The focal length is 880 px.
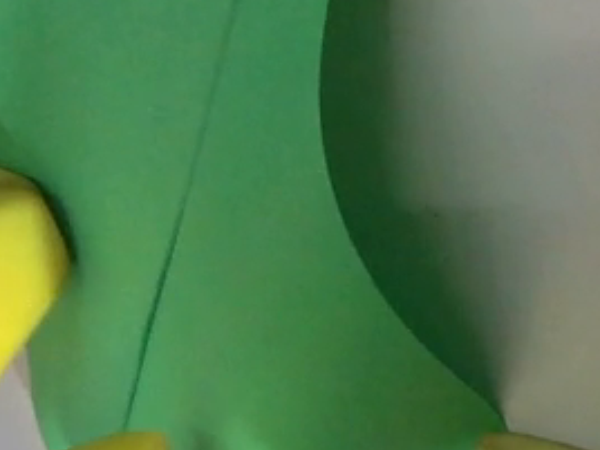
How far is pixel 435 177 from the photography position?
8.3cm

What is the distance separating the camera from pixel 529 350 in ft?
0.277

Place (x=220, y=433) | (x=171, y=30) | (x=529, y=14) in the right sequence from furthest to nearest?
1. (x=220, y=433)
2. (x=171, y=30)
3. (x=529, y=14)

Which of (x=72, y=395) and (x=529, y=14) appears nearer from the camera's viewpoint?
(x=529, y=14)

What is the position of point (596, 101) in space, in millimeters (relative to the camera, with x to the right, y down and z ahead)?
(24, -10, 70)

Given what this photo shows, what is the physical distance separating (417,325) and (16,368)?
0.091 metres

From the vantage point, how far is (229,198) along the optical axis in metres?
0.102

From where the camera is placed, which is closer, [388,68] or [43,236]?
[388,68]

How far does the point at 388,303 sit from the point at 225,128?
0.086ft

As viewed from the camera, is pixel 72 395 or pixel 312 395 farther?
pixel 72 395

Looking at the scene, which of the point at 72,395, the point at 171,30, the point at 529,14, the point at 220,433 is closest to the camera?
the point at 529,14

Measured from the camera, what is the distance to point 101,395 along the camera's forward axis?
137 millimetres

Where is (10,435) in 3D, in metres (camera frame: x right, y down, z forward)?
(-0.055, 0.040, 0.171)

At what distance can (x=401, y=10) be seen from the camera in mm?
78

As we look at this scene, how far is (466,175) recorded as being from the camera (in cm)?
8.1

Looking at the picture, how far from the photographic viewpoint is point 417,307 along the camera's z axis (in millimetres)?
91

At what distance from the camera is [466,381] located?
0.300ft

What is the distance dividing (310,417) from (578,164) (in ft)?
0.157

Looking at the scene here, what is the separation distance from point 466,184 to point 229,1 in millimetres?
31

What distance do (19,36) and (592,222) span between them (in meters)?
0.078

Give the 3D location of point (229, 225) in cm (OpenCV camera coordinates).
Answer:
(-0.8, 0.0, 10.4)

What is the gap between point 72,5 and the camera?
0.347ft
